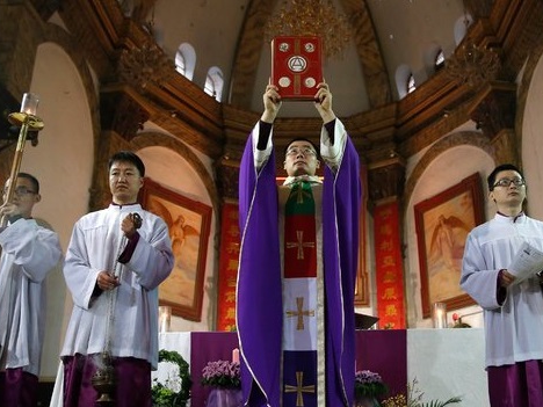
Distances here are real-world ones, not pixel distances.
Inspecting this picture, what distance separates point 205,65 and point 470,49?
555 cm

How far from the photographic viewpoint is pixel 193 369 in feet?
19.7

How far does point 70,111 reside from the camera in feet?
30.4

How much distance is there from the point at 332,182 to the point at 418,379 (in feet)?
8.59

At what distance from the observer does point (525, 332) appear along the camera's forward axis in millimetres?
3817

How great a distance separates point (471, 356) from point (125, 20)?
767 centimetres

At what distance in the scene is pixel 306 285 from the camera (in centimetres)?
406

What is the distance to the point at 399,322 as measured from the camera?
11333 millimetres

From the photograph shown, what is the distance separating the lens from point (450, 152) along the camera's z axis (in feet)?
37.8

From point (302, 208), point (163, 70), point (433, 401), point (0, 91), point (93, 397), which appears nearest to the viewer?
point (93, 397)

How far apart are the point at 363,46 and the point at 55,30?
22.8ft

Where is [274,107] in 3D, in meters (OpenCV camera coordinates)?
(0.02, -0.62, 4.11)

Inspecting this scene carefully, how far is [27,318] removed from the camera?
436 centimetres

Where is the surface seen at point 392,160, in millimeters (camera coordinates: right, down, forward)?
(2375, -841, 12354)

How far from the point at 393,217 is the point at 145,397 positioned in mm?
9214

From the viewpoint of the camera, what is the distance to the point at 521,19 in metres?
9.24

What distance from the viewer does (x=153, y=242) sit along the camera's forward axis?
157 inches

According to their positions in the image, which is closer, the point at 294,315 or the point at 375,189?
the point at 294,315

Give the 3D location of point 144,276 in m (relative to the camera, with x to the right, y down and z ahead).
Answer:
(-0.72, 0.42, 3.69)

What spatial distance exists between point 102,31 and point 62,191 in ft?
8.94

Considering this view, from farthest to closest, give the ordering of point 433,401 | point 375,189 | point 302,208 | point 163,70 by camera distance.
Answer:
point 375,189, point 163,70, point 433,401, point 302,208

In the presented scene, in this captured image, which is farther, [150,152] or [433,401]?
[150,152]

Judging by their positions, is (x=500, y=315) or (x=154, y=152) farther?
(x=154, y=152)
